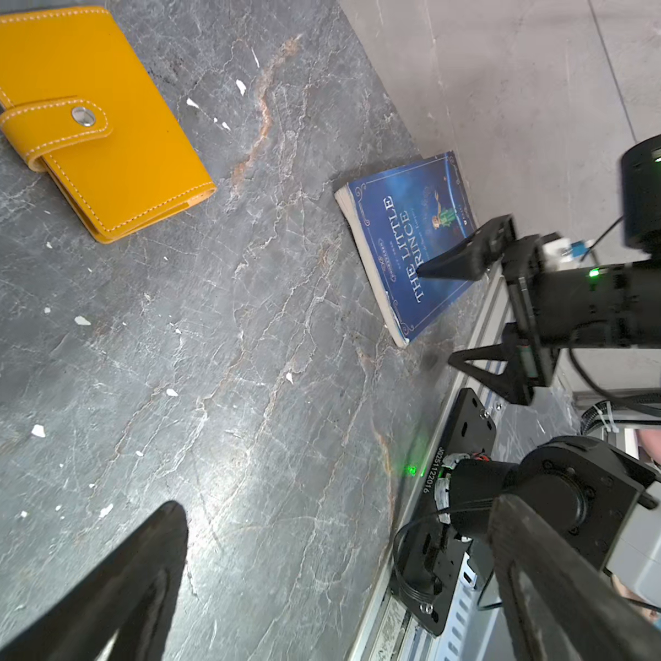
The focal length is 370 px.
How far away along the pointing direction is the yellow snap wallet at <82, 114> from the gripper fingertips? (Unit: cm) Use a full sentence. The forward offset of the yellow snap wallet at <82, 114> from the gripper's fingertips along the gripper's axis is 15 centimeters.
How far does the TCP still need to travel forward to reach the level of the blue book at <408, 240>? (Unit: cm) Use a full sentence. The remaining forward travel before the fingers are even with the blue book at <408, 240> is 30 centimeters.
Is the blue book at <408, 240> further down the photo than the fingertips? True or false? False.
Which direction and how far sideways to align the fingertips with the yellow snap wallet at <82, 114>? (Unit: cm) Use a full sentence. Measured sideways from the fingers, the position of the yellow snap wallet at <82, 114> is 13 centimeters to the left.
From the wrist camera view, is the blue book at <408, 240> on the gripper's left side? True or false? false
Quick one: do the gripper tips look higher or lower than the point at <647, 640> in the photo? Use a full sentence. In the photo, the gripper tips appear higher than the point at <647, 640>.
